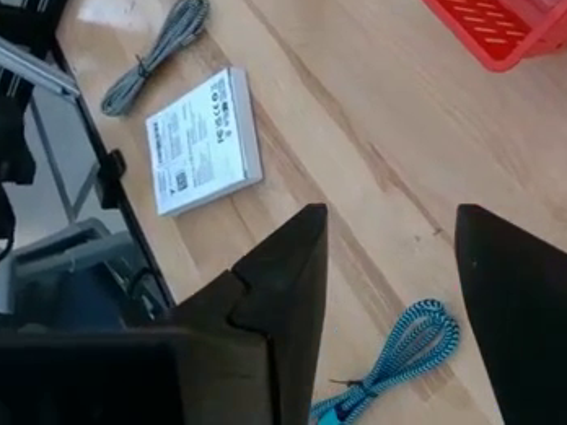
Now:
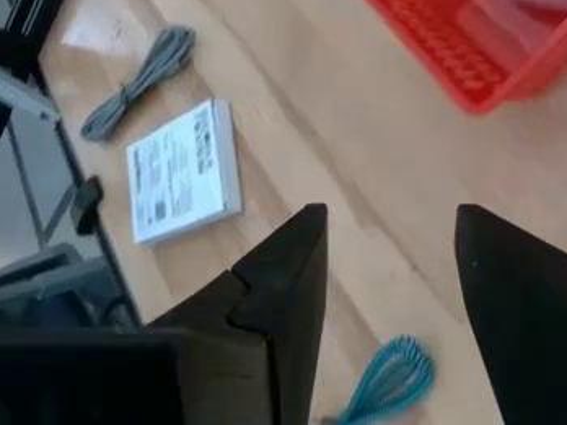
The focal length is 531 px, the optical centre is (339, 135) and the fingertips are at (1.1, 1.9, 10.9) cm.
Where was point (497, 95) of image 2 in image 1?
[519, 50]
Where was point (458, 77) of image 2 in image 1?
[479, 33]
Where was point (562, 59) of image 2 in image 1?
out of view
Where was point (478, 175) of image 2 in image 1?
[501, 131]
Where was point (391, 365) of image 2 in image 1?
[416, 328]
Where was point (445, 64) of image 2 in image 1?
[465, 20]
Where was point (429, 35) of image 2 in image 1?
out of view
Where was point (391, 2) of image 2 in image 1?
out of view
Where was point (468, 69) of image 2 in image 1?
[489, 24]
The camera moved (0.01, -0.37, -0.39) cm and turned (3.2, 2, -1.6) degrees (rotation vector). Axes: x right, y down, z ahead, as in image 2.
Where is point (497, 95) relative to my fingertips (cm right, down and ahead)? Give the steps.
In image 1: (519, 50)
Lens distortion: small
Corrected for the turn = (519, 50) rotated by (-3.2, -2, 1.6) degrees = (499, 86)
Shift in y = 86 − 95 = -9 px, too small to triangulate
Depth ≈ 20.3 cm
Right of the camera = (x − centre x) × depth ÷ focal length = (497 − 339) × 20.3 ÷ 531 = 6.0 cm
Down from the camera = (y − centre y) × depth ÷ focal length = (95 − 135) × 20.3 ÷ 531 = -1.5 cm
Offset = (right, down, depth) − fingertips = (6.0, -1.5, 20.3) − (1.1, 1.9, 10.9) = (4.9, -3.4, 9.4) cm
Between the fingers? no
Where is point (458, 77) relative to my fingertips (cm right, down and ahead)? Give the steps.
In image 1: (479, 33)
Lens distortion: small
Corrected for the turn = (479, 33) rotated by (-3.2, -2, 1.6) degrees = (461, 68)
Shift in y = 68 − 77 = -9 px, too small to triangulate
Depth ≈ 22.2 cm
Right of the camera = (x − centre x) × depth ÷ focal length = (458 − 339) × 22.2 ÷ 531 = 5.0 cm
Down from the camera = (y − centre y) × depth ÷ focal length = (77 − 135) × 22.2 ÷ 531 = -2.4 cm
Offset = (right, down, depth) − fingertips = (5.0, -2.4, 22.2) − (1.1, 1.9, 10.9) = (3.9, -4.3, 11.3) cm
Between the fingers? no
